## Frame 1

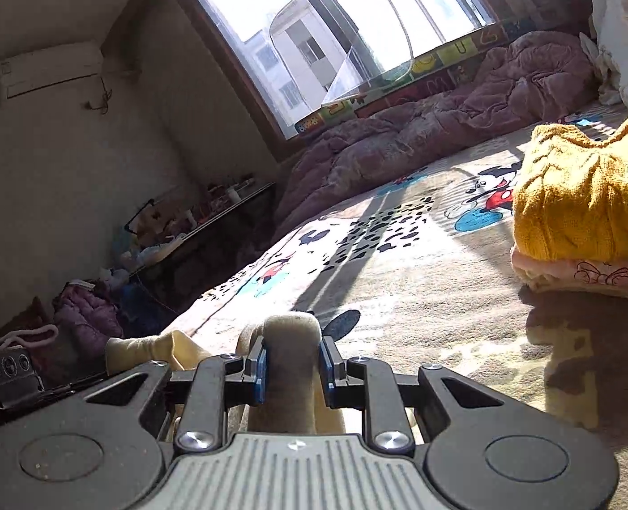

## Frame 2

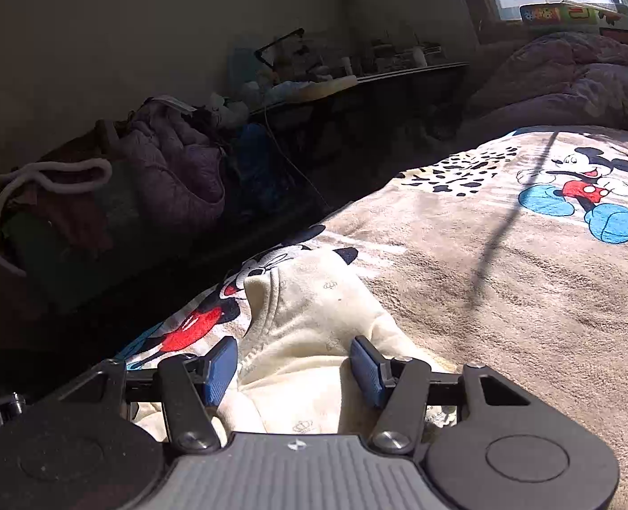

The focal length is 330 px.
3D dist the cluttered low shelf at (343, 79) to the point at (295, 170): 1 ft
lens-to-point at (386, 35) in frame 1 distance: 4 ft
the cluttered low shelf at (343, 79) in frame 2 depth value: 3 ft
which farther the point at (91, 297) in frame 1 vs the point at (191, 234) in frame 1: the point at (191, 234) in frame 1
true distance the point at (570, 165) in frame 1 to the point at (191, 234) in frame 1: 5 ft
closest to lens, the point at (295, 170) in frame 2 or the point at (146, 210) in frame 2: the point at (146, 210) in frame 2
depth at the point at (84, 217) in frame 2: 2 ft
